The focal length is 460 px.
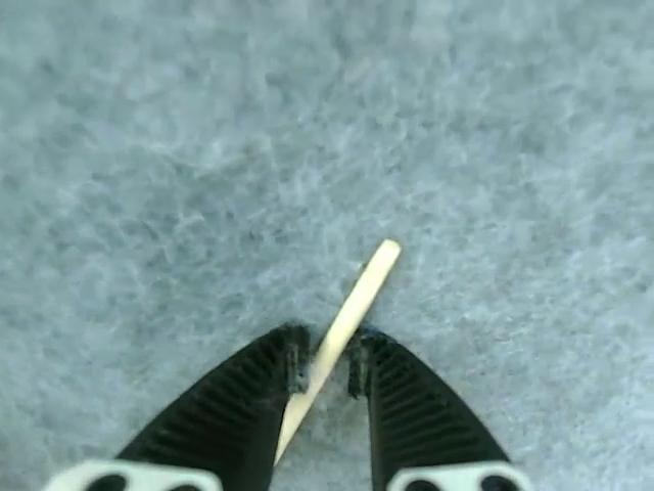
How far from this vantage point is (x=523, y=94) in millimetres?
85

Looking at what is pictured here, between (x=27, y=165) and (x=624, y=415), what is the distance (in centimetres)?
16.9

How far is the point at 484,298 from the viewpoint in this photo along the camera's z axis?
0.112 m

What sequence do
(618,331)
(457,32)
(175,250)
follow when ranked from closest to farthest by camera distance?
(457,32) → (175,250) → (618,331)

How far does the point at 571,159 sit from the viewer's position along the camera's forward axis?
93mm

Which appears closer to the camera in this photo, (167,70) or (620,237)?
(167,70)

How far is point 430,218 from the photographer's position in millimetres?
99

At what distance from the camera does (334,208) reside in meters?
0.096

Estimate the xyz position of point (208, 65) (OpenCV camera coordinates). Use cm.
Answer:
(-2.2, -3.1, 7.9)

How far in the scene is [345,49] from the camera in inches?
3.11

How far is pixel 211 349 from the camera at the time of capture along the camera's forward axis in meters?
0.116

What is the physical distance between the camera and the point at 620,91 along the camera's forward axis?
0.086 metres

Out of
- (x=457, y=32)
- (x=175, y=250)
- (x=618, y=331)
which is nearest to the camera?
(x=457, y=32)

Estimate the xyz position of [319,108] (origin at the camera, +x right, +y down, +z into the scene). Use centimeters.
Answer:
(-0.3, -2.5, 8.4)

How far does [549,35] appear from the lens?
0.262ft

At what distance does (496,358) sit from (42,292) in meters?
0.112

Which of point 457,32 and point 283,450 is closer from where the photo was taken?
point 457,32

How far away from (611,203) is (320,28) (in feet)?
0.232

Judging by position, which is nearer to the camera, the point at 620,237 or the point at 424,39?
the point at 424,39

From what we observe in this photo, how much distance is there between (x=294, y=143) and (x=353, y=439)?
95 mm

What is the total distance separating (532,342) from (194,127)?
0.098 metres

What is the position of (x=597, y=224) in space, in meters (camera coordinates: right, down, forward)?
(0.057, -0.005, 0.102)
